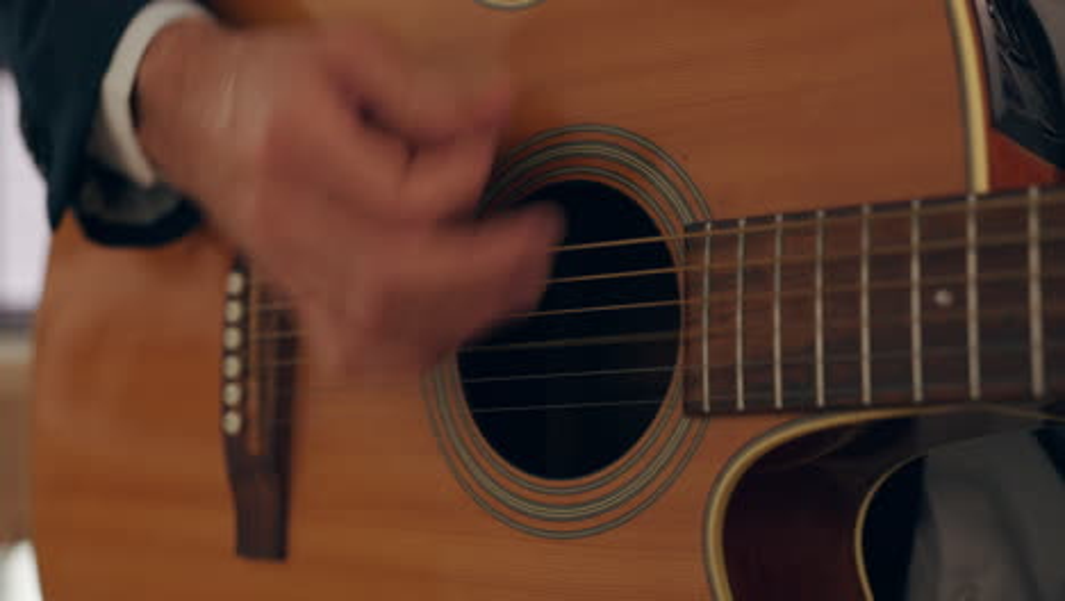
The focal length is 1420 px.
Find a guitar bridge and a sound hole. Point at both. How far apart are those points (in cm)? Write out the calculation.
Guitar bridge: at (258, 413), depth ≈ 52.5 cm
Sound hole: at (581, 349), depth ≈ 48.4 cm
Gap in the image plane ≈ 12.1 cm
Depth gap = 52.5 - 48.4 = 4.1 cm
Distance = √(gap in the image plane² + depth gap²) = √(12.1² + 4.1²) = 12.8 cm
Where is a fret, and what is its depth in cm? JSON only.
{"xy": [1036, 297], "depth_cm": 35.8}
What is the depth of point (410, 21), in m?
0.49
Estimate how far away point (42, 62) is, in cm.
54.2
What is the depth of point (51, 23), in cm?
54.0
